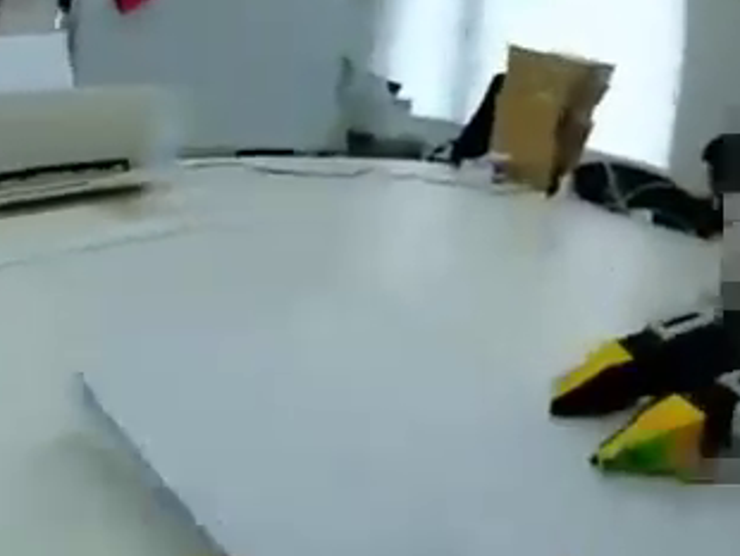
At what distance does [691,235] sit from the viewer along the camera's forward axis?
3.730ft

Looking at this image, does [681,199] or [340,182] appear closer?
[340,182]

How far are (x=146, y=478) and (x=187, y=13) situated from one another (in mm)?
1157

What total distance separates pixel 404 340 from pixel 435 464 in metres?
0.114

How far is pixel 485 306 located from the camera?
35.9cm

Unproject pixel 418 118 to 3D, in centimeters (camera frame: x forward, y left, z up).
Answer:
(262.5, -27.0, 86.6)

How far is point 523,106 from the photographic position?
1492 millimetres

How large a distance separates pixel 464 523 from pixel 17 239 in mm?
456

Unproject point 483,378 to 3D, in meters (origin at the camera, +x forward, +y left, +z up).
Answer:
(0.248, -0.058, -0.050)

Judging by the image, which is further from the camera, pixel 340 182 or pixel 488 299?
pixel 340 182

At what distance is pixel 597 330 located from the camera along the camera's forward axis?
0.347 metres

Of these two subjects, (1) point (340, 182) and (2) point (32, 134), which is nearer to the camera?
(2) point (32, 134)

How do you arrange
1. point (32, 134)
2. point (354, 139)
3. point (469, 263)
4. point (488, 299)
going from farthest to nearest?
point (354, 139)
point (32, 134)
point (469, 263)
point (488, 299)

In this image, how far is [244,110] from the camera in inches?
48.62

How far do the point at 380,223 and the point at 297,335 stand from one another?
0.339 meters

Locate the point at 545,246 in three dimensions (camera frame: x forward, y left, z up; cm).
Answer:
(60.3, -21.9, 4.2)

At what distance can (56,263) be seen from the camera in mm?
341

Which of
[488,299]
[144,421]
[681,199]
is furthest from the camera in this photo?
[681,199]

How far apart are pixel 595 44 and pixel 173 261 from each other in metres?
2.401

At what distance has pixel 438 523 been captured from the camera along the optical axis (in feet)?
0.468

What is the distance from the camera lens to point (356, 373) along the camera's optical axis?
23.5 cm

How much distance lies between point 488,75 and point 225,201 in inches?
87.09

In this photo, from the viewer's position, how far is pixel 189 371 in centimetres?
21.6
